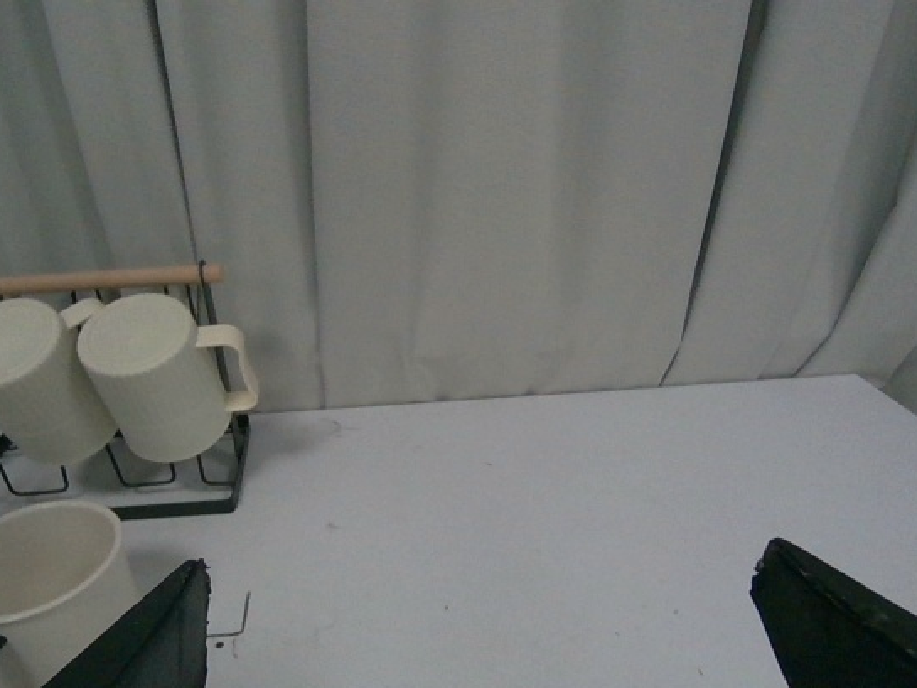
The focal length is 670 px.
If the camera swivels sideways, in which direction, left or right, does the cup get centred before it is lost?
(A) left
(B) right
Answer: A
Where should a highlight box go to cover the cup, right or left?
(A) left
(B) right
Answer: A
